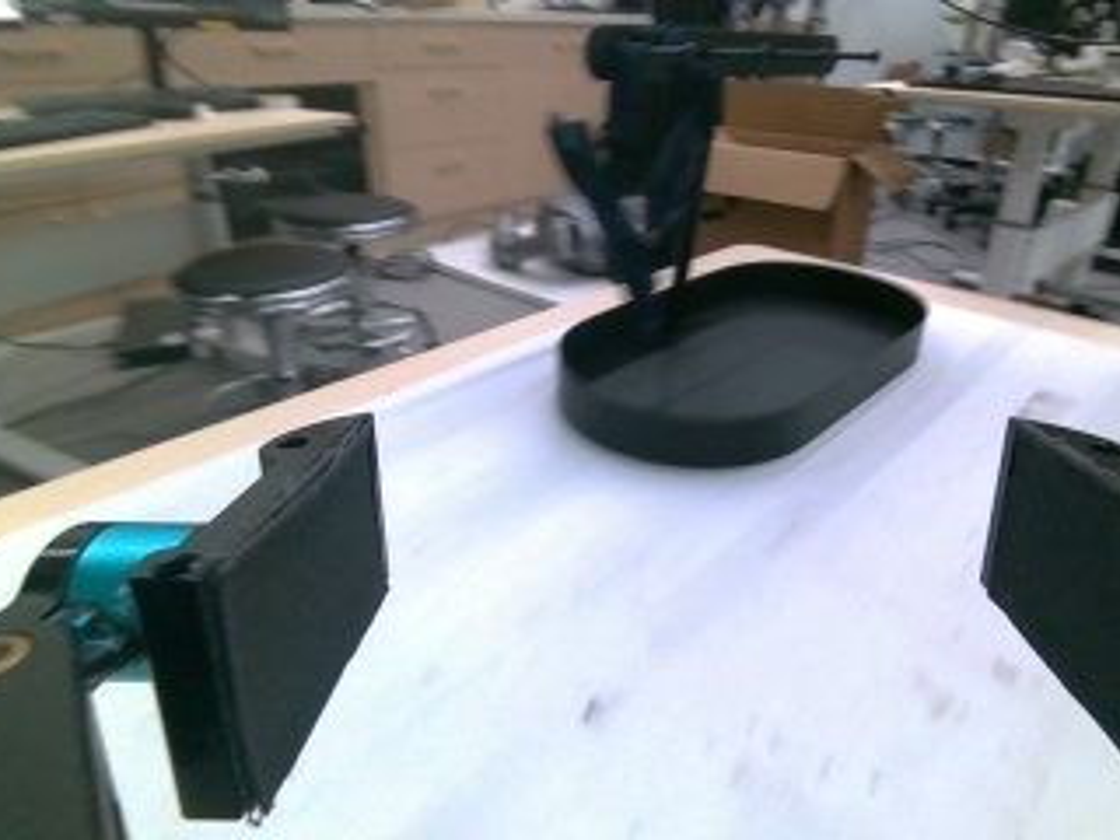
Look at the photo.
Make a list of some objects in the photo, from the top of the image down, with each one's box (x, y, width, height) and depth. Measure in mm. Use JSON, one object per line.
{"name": "wooden drawer cabinet", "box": [172, 24, 199, 64], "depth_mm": 2561}
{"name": "wooden drawer cabinet", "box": [371, 24, 133, 42], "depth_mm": 2694}
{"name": "wooden drawer cabinet", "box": [504, 28, 105, 172], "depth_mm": 3277}
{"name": "wooden drawer cabinet", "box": [374, 70, 130, 77], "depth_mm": 2844}
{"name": "cardboard box", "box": [696, 80, 221, 182], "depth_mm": 2001}
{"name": "wooden drawer cabinet", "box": [374, 144, 130, 73], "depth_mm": 3049}
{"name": "black round stool", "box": [266, 192, 172, 158], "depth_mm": 1652}
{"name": "white desk", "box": [430, 234, 182, 70], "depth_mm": 2620}
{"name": "black round stool", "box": [172, 242, 188, 143], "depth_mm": 1293}
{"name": "black oval tray", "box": [556, 262, 372, 204], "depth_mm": 502}

